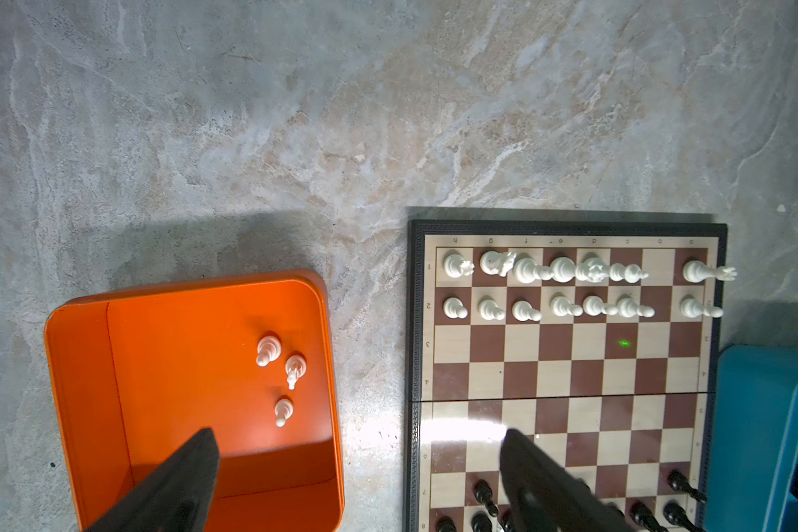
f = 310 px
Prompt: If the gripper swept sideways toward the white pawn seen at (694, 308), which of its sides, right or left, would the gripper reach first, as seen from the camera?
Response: left

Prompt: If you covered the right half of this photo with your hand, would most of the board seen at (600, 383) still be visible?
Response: no

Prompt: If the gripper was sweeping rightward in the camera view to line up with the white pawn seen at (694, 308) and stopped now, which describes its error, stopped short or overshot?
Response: stopped short

